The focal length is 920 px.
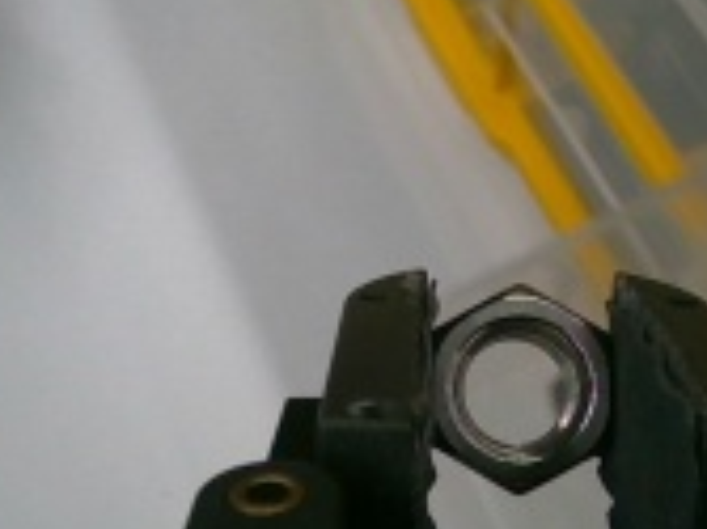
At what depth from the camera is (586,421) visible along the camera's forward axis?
9.4cm

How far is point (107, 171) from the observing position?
40.6 cm

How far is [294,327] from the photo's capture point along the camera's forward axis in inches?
14.51

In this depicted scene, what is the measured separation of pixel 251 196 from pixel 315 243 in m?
0.035

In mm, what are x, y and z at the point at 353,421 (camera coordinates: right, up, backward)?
(0, -13, -74)

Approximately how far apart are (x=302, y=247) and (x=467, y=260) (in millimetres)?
68

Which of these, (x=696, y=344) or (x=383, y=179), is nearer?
(x=696, y=344)

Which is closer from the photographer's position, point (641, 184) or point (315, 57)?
point (641, 184)

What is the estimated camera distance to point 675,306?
0.303ft

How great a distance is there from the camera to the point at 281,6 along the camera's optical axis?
42.5 centimetres

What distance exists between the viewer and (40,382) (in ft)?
1.230

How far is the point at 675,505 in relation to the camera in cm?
7.6

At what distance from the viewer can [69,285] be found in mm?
388

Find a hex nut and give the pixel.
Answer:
(518, 387)

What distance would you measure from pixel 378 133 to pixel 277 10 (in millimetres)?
81

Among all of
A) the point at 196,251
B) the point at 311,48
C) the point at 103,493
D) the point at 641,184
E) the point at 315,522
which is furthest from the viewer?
the point at 311,48

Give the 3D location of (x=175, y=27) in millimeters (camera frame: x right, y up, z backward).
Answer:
(-80, 108, -429)

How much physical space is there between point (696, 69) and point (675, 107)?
1.9cm
